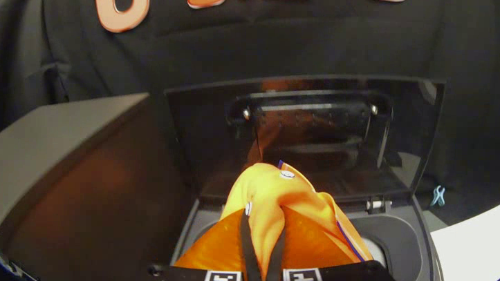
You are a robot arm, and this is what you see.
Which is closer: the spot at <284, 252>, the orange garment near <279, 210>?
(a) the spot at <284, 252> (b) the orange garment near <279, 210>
a
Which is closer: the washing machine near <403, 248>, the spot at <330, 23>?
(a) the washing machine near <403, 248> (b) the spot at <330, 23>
a
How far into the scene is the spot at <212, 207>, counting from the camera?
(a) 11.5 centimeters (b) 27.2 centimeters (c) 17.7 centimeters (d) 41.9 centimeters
d
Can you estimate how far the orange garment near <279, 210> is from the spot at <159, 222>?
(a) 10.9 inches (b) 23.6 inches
a
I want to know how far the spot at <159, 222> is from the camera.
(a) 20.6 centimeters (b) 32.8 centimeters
b
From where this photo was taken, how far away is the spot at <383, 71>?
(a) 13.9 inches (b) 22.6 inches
b
